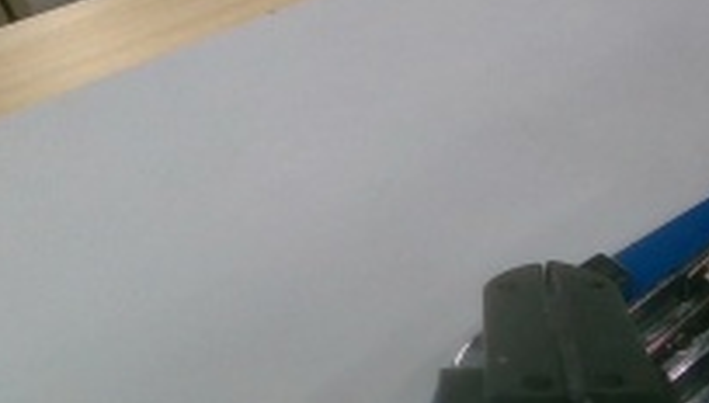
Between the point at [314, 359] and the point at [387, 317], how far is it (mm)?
18 mm.
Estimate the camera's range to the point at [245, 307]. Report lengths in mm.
166 mm.
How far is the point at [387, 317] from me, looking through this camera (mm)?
159 mm.
